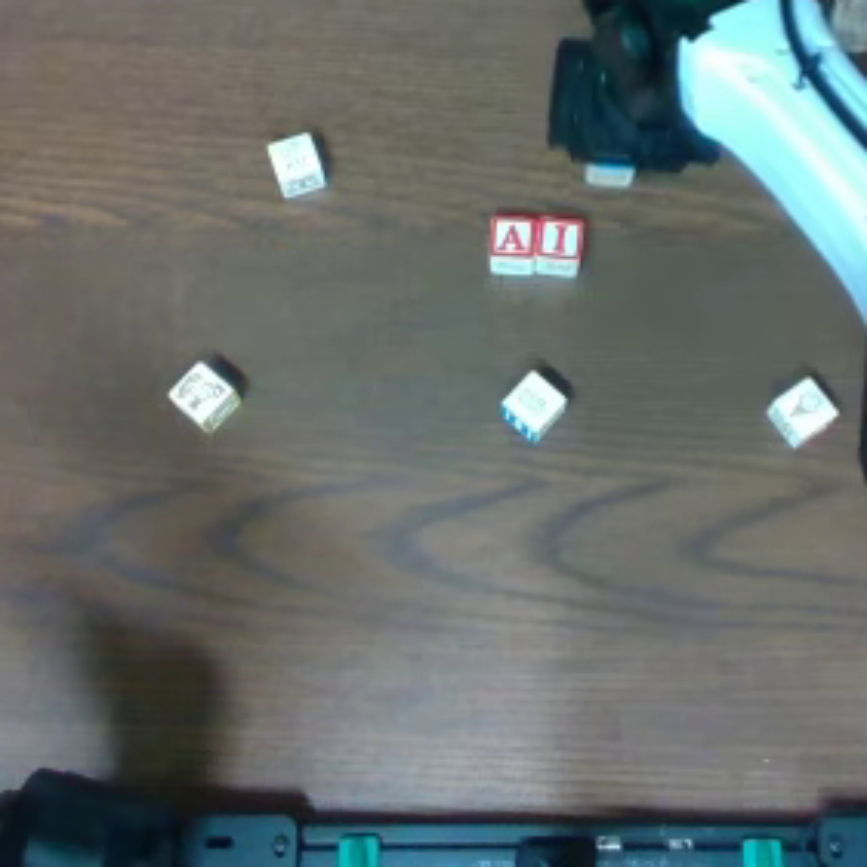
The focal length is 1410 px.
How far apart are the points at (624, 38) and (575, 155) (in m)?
0.188
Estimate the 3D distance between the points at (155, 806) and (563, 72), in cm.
45.5
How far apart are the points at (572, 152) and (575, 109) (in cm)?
2.7
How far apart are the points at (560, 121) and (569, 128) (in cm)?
0.6
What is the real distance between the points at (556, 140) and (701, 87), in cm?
19.6
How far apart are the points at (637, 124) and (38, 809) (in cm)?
46.7
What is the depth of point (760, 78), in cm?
60.3
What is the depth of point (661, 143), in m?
0.820
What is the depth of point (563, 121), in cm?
81.7
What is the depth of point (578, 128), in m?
0.818
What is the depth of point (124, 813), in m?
0.698
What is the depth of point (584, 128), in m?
0.819
